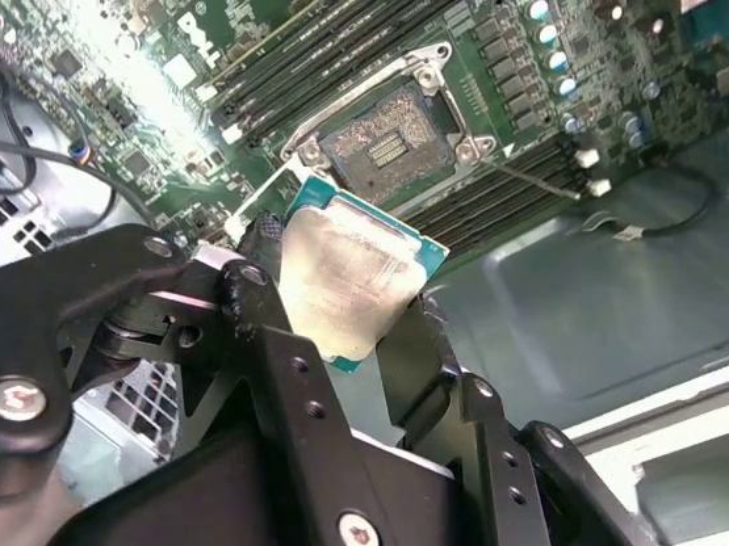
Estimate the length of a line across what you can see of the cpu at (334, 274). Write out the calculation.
Actual size ≈ 4.1 cm
Edge pixels: (281, 244), (402, 313)
Size in the image = √((402 − 281)² + (313 − 244)²) = 139 px
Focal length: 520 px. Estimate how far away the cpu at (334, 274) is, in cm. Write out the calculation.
Depth = focal length × actual size ÷ size in the image = 520 × 4.1 ÷ 139 = 15.3 cm
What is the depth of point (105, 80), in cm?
26.9
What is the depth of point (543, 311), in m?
0.269
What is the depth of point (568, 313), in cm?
25.9
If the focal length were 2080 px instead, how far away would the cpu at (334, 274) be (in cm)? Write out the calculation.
Depth = focal length × actual size ÷ size in the image = 2080 × 4.1 ÷ 139 = 61.4 cm
